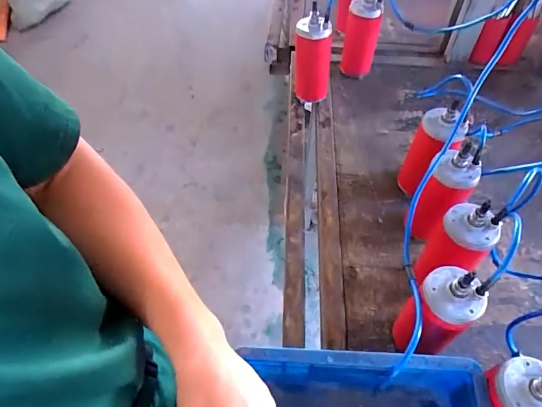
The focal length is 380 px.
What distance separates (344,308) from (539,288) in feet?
1.097

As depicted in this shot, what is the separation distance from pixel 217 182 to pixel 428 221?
3.934 ft

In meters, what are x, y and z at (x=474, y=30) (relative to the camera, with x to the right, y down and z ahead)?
(0.446, -0.376, 0.828)

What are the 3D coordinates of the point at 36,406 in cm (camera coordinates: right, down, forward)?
(-14.4, 12.5, 23.8)

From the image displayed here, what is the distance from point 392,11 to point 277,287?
3.300 ft

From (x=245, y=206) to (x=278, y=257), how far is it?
26.5 centimetres

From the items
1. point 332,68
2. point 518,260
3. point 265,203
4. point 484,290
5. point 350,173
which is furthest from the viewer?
point 265,203

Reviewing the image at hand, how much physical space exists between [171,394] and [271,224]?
1.277 metres

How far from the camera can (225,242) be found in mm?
1639

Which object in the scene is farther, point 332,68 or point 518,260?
point 332,68

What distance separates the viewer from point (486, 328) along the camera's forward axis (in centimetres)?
59.8

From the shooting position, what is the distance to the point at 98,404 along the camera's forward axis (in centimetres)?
29.4

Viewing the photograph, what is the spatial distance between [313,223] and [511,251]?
1.167 m

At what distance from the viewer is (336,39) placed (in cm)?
110.6

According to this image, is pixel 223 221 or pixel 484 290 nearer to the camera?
pixel 484 290

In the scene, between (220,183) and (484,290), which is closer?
(484,290)

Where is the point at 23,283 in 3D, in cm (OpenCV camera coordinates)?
(-14.7, 4.8, 23.4)

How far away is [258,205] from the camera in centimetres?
162.0

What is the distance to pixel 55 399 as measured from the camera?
0.253m

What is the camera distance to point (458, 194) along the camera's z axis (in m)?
0.563

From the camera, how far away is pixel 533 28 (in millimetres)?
898

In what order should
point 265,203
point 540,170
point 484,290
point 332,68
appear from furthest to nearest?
point 265,203, point 332,68, point 540,170, point 484,290

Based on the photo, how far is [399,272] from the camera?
64.5 centimetres
